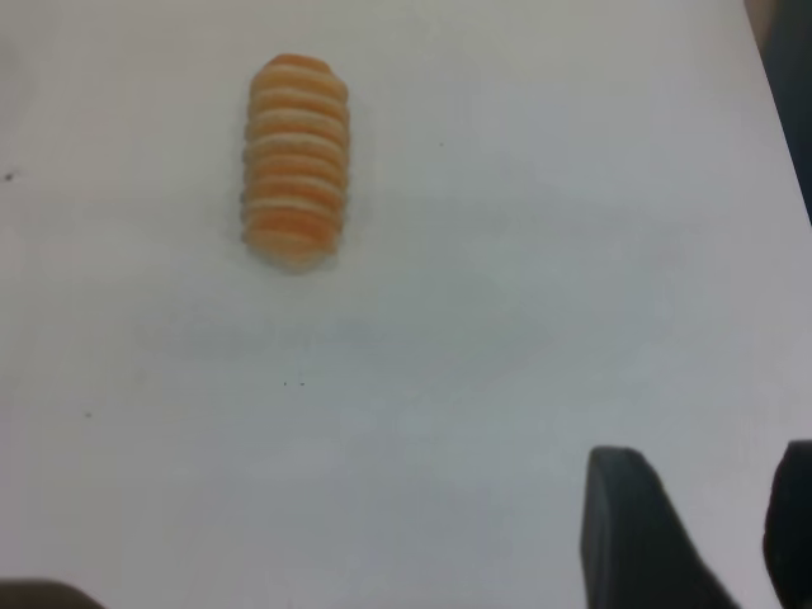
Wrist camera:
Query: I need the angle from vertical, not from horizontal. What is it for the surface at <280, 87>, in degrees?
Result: 84
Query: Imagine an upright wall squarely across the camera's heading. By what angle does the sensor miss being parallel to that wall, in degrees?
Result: 63
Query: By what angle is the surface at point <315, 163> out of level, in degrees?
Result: 20
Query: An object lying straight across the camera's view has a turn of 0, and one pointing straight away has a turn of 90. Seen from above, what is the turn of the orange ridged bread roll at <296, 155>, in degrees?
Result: 88
